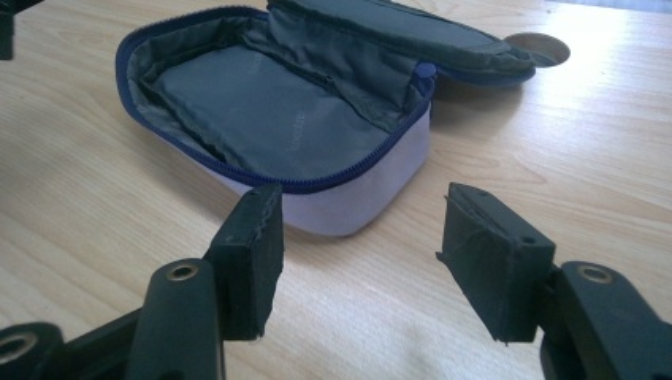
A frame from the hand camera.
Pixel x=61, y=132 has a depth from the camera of 25.7 centimeters.
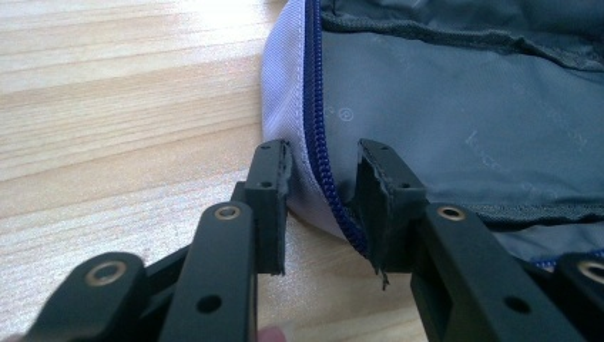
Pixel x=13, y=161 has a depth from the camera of 10.5 centimeters.
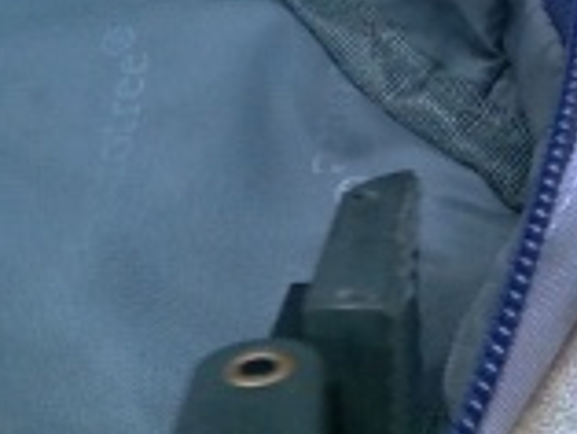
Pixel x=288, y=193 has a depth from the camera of 11.0 centimeters.
